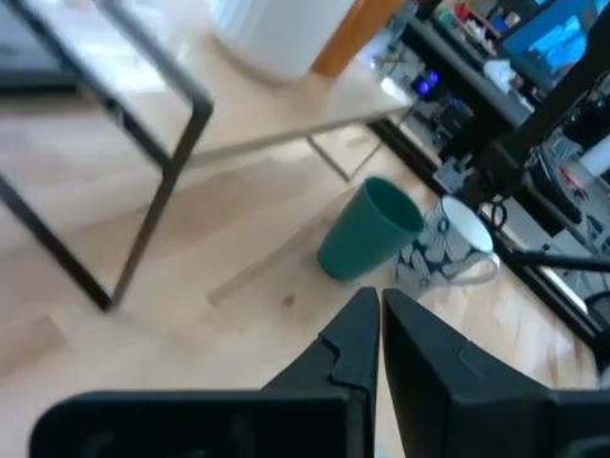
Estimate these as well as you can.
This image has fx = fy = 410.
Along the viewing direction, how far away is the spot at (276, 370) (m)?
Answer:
0.296 m
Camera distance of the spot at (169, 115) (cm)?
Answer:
19.8 cm
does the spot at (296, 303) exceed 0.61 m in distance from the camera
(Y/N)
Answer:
N
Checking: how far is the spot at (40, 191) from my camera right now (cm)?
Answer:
29.2 cm
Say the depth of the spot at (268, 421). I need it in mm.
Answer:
35 mm
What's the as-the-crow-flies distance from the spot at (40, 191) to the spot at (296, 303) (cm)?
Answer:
19.8 cm
